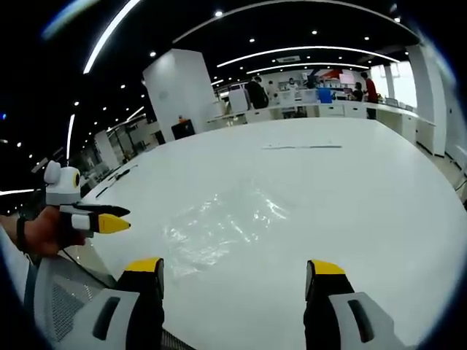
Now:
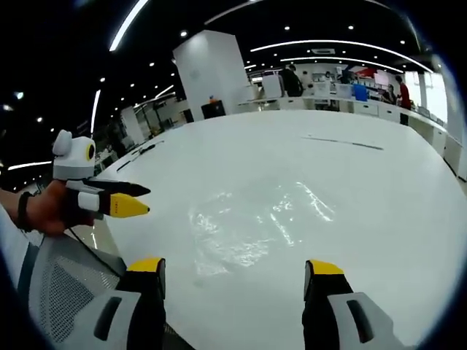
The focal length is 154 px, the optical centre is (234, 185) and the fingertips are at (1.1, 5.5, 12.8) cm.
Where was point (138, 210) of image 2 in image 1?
[121, 226]
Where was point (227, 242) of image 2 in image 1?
[195, 248]
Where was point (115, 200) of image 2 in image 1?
[102, 219]
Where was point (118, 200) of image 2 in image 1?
[105, 220]
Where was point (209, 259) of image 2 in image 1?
[182, 263]
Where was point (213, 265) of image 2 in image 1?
[185, 267]
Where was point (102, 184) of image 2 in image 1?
[89, 207]
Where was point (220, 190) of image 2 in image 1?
[190, 203]
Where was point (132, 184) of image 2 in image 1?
[114, 207]
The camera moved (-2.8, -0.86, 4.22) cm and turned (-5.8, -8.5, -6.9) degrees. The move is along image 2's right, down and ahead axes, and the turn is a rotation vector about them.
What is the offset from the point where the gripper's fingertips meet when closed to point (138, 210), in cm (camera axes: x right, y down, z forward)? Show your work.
Same point in image 1: (121, 226)
Lens distortion: too large to triangulate
Depth by eye ≈ 14.9 cm
Right of the camera ≈ -11.0 cm
Down from the camera ≈ 2.8 cm
Offset = (right, down, depth) − fingertips = (-11.0, 2.8, 14.9) − (1.1, 5.5, 12.8) = (-12.1, -2.7, 2.1) cm
Would the fingertips close on that exact spot? no
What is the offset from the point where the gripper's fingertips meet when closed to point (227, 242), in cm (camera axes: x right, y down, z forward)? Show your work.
Same point in image 1: (195, 248)
Lens distortion: too large to triangulate
Depth by eye ≈ 21.0 cm
Right of the camera ≈ -1.0 cm
Down from the camera ≈ 8.2 cm
Offset = (right, down, depth) − fingertips = (-1.0, 8.2, 21.0) − (1.1, 5.5, 12.8) = (-2.1, 2.7, 8.2) cm
Would the fingertips close on that exact spot? no
